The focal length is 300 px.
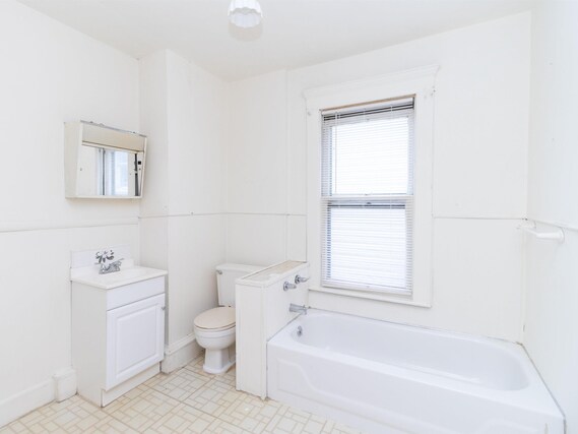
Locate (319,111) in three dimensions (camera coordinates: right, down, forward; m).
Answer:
(0.25, -0.88, 2.50)

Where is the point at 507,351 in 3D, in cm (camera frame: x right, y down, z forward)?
(135, 83, 192)

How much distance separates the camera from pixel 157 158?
233 cm

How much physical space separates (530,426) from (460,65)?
2095mm

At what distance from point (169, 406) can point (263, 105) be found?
2.47 metres

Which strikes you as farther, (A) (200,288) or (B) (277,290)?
(A) (200,288)

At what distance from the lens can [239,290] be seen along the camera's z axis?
6.71ft

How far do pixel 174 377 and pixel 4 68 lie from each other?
2274mm

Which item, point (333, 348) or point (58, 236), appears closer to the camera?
point (58, 236)

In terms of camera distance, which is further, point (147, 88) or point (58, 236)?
point (147, 88)

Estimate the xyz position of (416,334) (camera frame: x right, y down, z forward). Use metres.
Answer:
(0.92, 0.85, 2.19)

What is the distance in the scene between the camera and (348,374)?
175 centimetres

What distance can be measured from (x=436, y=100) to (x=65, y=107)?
2.55 meters

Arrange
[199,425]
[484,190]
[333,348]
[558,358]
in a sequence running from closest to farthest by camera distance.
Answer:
[558,358] < [199,425] < [484,190] < [333,348]

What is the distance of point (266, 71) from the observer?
106 inches

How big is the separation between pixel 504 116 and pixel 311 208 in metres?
1.45

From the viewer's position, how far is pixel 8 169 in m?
1.68

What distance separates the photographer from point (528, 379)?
5.40ft

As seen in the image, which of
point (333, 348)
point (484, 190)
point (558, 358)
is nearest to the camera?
point (558, 358)

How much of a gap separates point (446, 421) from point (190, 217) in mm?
2161

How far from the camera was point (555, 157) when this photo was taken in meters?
1.55

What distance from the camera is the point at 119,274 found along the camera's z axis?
2.10 meters

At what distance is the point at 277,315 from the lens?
214cm
